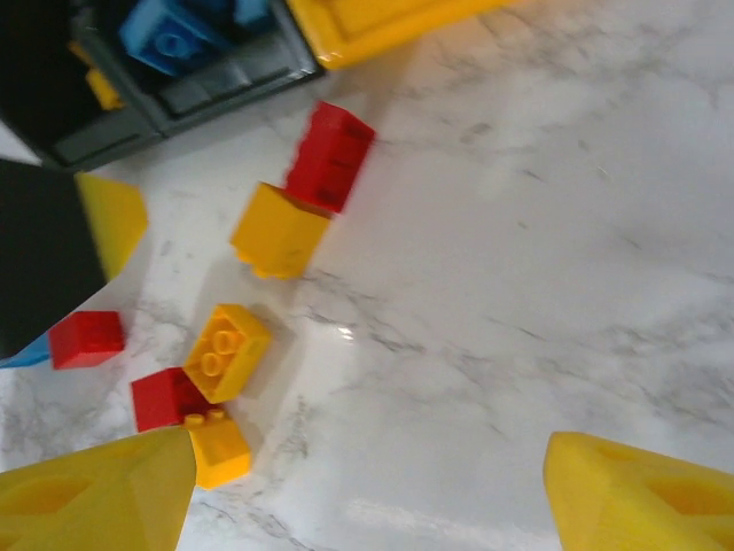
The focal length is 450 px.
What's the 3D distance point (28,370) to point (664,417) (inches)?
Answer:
I'd say 18.7 inches.
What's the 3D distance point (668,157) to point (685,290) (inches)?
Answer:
I'd say 2.1 inches.
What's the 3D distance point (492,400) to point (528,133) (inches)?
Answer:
I'd say 4.7 inches.
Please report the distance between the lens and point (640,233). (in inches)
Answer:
Depth: 7.0 inches.
